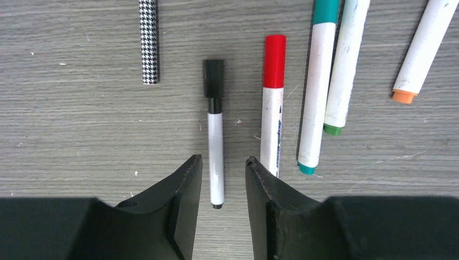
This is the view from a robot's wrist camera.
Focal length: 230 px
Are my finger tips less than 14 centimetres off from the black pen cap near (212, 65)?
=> Yes.
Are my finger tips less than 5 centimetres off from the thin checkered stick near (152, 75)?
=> No.
